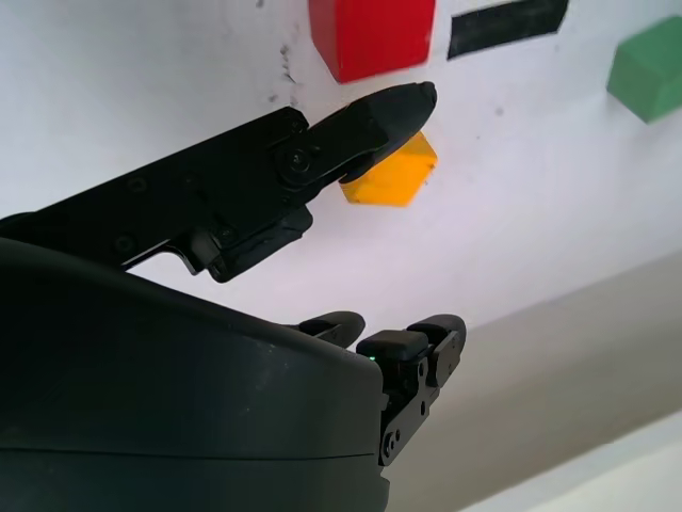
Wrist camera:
sensor-to-point (480, 378) distance (mm) ... 1090
viewer distance to point (519, 146) (mm) ... 376
point (64, 143) vs point (523, 143) closest ... point (64, 143)
range to point (542, 31) (mm) ... 279
depth to point (398, 53) (mm) ... 202
measured depth of point (398, 42) (mm) ... 197
estimated 3D distance, point (523, 143) to point (398, 53) (mm) ... 218
